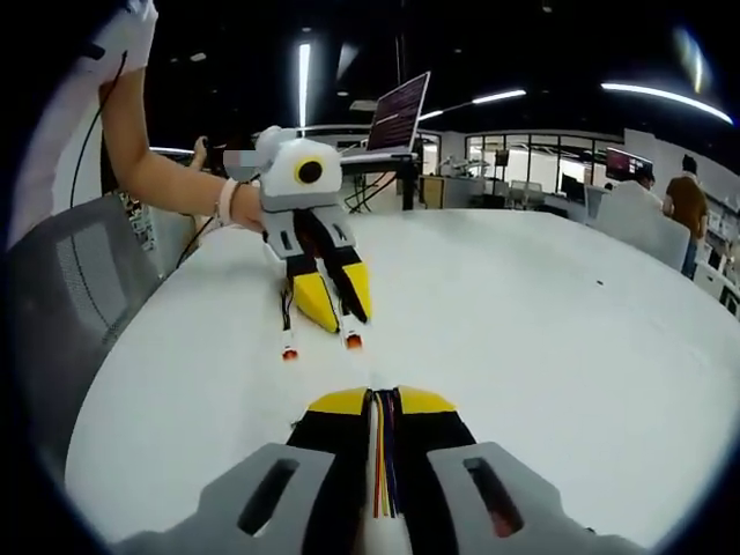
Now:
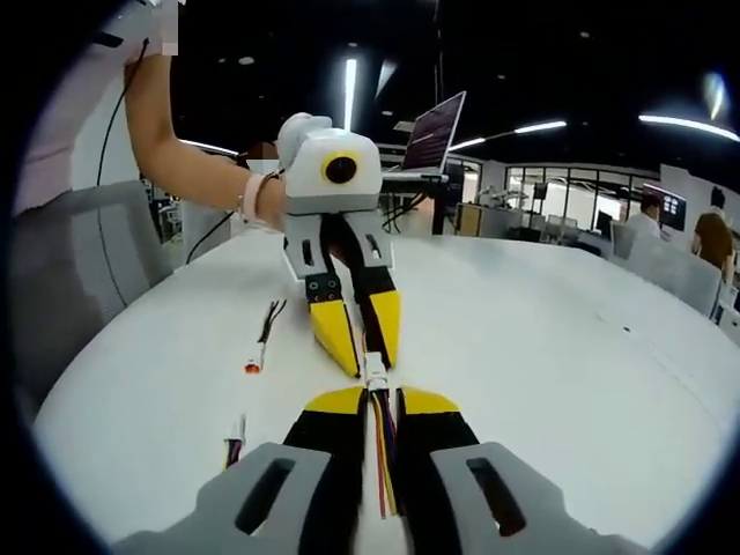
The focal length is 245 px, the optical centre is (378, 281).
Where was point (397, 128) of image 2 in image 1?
[353, 108]
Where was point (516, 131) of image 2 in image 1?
[474, 101]
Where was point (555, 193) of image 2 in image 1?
[517, 159]
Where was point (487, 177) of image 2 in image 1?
[446, 148]
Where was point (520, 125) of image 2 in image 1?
[478, 95]
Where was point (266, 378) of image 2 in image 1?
[302, 359]
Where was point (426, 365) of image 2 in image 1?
[434, 325]
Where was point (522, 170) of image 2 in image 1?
[481, 139]
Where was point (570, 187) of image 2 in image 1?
[532, 153]
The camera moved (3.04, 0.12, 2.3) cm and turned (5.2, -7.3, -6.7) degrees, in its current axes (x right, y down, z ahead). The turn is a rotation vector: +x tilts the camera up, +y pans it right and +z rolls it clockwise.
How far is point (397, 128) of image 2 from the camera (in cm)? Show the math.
Match in image 1: (353, 108)
Lens distortion: too large to triangulate
Depth ≈ 459.8 cm
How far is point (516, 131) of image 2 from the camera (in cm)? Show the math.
Match in image 1: (474, 101)
Lens distortion: too large to triangulate
Depth ≈ 348.7 cm
